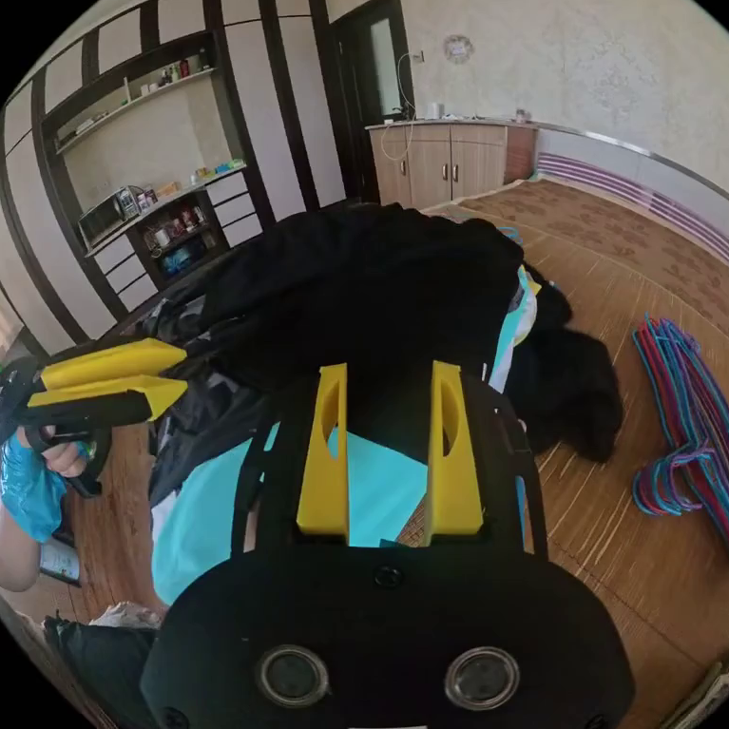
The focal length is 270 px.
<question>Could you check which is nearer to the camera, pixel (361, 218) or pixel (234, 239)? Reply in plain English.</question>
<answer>pixel (361, 218)</answer>
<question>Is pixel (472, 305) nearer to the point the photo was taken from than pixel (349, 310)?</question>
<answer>yep</answer>
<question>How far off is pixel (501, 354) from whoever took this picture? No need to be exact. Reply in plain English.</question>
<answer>Maybe 32 cm.</answer>
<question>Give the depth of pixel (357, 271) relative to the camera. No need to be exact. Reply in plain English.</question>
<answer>Approximately 47 cm.</answer>
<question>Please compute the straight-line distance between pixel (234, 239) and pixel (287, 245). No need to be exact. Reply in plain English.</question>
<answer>Straight line: 278 cm.</answer>
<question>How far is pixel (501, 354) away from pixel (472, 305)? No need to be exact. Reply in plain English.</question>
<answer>Roughly 7 cm.</answer>
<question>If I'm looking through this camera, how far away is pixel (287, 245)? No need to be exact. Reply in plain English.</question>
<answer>Maybe 59 cm.</answer>
